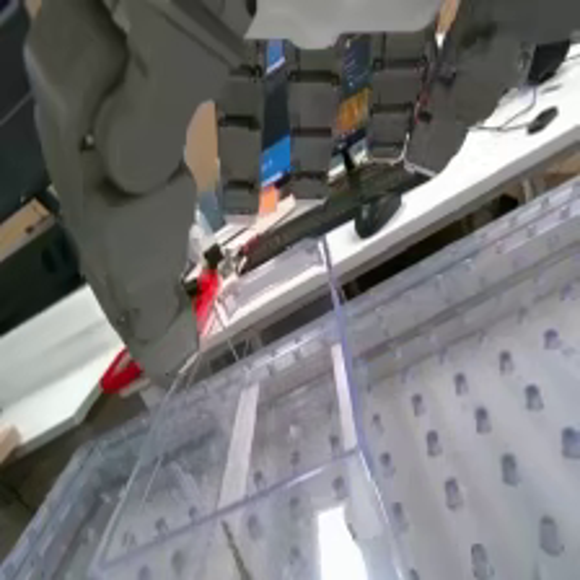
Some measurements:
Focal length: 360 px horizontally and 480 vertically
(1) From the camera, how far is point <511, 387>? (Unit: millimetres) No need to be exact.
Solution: 175
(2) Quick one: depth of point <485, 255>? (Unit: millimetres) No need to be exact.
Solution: 276
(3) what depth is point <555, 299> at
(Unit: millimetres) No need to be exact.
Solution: 205
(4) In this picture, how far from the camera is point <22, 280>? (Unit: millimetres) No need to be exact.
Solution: 951
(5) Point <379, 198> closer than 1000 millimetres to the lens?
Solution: Yes
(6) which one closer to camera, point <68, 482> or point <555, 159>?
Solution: point <68, 482>
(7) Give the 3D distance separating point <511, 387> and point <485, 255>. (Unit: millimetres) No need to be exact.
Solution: 123
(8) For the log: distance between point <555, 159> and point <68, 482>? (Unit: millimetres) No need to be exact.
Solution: 737
